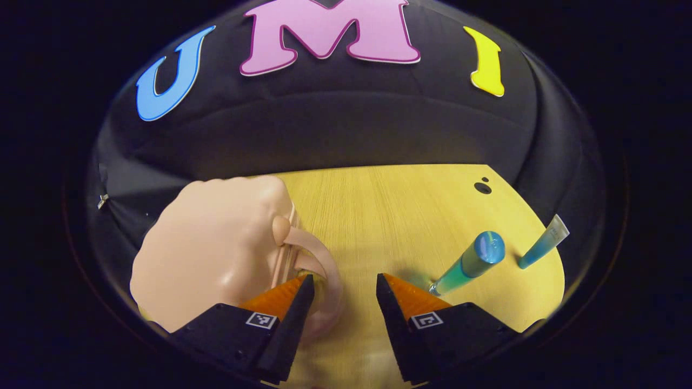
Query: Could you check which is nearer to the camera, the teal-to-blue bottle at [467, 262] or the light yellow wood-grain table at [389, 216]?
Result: The teal-to-blue bottle
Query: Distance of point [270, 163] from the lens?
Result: 0.446 meters
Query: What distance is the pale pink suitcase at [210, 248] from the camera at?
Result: 0.114 meters
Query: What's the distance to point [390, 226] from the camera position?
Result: 0.311 meters
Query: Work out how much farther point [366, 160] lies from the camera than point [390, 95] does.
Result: 0.150 meters
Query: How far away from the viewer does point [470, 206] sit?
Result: 0.323 meters
